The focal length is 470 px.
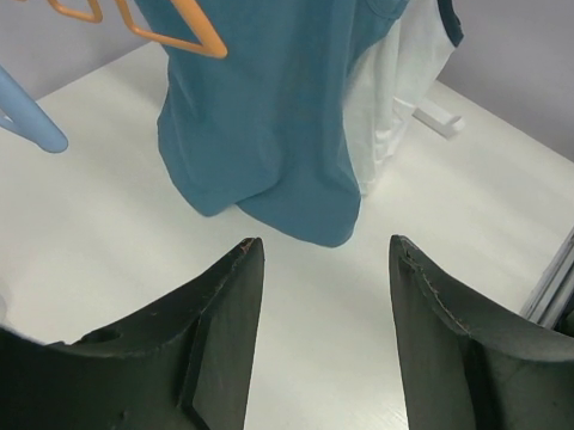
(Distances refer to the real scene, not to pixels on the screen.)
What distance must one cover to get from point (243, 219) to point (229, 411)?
512 millimetres

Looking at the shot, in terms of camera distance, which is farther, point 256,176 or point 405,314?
point 256,176

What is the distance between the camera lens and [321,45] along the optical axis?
417 millimetres

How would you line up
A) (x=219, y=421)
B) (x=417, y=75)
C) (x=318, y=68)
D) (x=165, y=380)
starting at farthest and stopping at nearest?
(x=417, y=75) → (x=318, y=68) → (x=219, y=421) → (x=165, y=380)

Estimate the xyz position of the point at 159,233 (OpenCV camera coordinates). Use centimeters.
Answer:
(-15.7, 2.2, 59.6)

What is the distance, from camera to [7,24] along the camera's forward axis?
2.043 ft

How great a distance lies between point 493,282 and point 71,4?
690 millimetres

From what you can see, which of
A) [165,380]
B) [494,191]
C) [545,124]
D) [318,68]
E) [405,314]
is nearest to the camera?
[165,380]

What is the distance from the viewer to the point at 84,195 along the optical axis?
62.2cm

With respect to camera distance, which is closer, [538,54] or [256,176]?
[256,176]

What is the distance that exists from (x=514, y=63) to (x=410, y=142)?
8.14 inches

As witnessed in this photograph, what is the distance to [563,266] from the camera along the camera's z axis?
590 millimetres

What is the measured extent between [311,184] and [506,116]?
0.40 metres

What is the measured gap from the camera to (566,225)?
0.62 metres

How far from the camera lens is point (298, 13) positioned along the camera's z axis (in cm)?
40.3

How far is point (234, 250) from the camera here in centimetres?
13.0

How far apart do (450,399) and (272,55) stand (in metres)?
0.43

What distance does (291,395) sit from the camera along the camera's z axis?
498 millimetres

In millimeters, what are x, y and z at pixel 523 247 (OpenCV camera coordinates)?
(315, 44, 603)

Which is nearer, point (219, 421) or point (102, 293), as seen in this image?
point (219, 421)

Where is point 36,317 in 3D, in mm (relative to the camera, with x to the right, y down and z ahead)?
(-273, 111, 536)

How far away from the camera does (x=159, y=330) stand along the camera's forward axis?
0.08 metres

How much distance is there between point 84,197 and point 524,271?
576 millimetres
